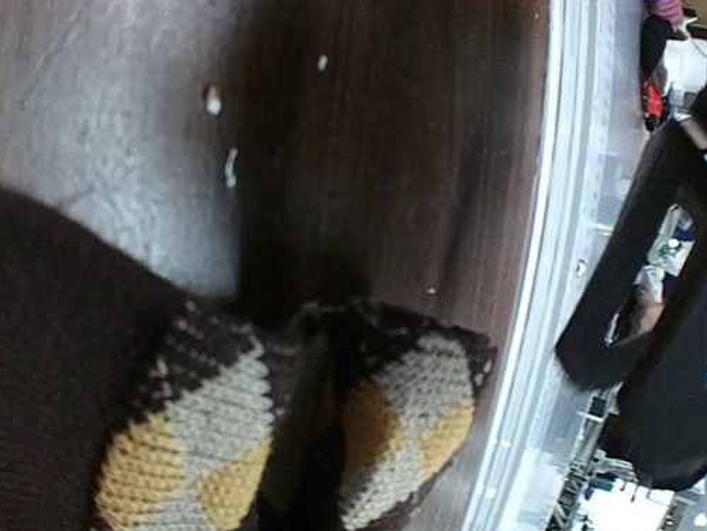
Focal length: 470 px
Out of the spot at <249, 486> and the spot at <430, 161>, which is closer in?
spot at <249, 486>

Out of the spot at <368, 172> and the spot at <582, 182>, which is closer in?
spot at <368, 172>

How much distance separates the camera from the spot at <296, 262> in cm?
7.4

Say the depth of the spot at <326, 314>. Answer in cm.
7.9

